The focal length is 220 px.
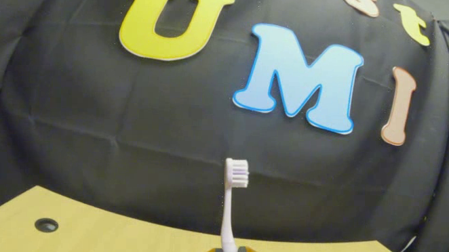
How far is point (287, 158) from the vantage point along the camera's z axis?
0.61 meters

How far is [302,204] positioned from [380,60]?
63.9 cm

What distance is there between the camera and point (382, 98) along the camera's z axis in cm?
59.6

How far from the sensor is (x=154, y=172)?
1.868ft

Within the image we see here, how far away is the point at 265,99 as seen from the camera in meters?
0.60

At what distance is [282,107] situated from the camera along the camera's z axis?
2.005 feet

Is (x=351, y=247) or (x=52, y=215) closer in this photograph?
(x=52, y=215)

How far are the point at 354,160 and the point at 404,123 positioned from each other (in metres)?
0.25

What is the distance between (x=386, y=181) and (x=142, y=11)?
1046 millimetres

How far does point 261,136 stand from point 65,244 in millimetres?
588

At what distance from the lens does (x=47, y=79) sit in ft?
1.70

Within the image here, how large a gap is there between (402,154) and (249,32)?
0.71 metres

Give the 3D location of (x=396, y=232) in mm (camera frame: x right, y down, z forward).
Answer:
(770, 500, 619)

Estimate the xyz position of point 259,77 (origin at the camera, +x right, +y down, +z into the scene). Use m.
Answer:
(0.098, -0.158, 0.599)

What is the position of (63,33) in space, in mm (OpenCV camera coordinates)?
(-528, -373, 514)

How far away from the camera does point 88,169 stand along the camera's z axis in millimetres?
543

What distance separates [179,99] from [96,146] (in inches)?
11.11

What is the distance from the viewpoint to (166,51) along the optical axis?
572mm

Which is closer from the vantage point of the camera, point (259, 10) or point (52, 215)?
point (52, 215)

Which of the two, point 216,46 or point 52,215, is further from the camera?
point 216,46

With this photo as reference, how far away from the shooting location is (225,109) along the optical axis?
0.59m
